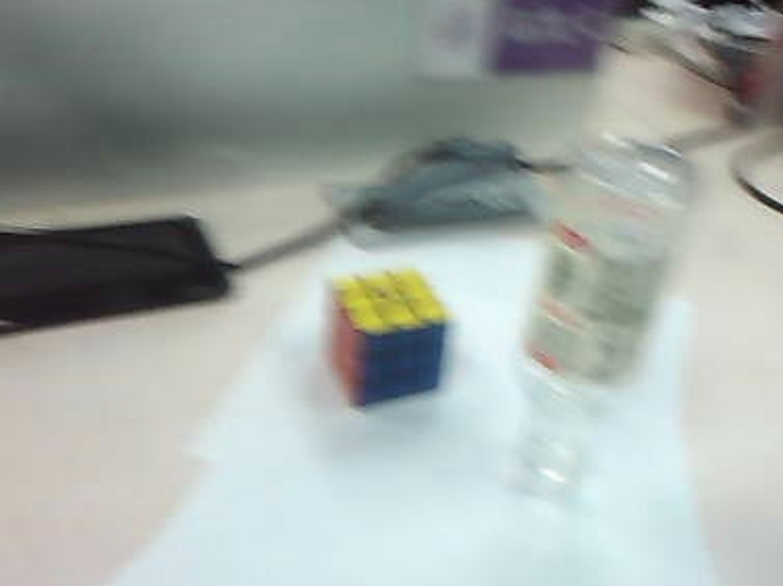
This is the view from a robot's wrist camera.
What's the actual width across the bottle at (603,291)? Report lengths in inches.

~2.1in

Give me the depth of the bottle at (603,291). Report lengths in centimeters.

~42.1cm

